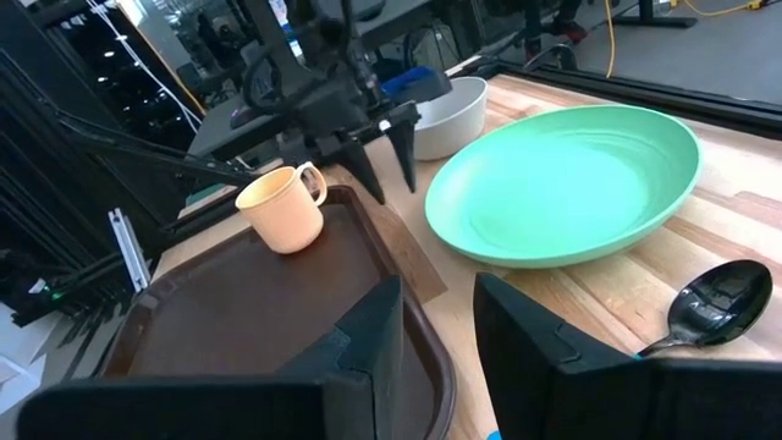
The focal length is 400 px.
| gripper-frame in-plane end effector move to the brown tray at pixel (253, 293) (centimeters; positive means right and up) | [-19, -20] |
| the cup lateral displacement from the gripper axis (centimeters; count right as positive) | -16 |
